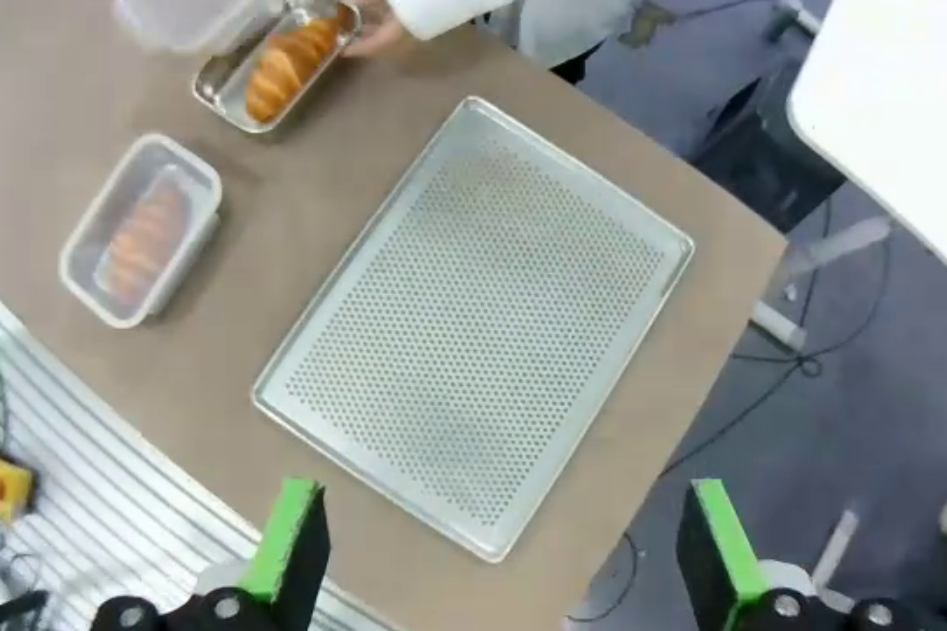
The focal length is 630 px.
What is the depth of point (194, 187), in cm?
64.0
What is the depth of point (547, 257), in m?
0.672
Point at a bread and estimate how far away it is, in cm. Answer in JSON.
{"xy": [292, 53], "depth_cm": 62.7}
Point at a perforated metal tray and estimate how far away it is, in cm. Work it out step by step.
Position in the image: (456, 357)
Endpoints: (371, 483), (583, 165)
Apparent span = √((583 − 371)² + (483 − 165)²) = 382 px
Actual span ≈ 40.8 cm
Depth = focal length × actual span / apparent span = 630 × 40.8 / 382 = 67.3 cm
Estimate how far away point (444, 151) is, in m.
0.677
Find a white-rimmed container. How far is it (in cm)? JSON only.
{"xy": [158, 161], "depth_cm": 62.0}
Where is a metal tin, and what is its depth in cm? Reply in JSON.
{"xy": [219, 86], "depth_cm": 65.3}
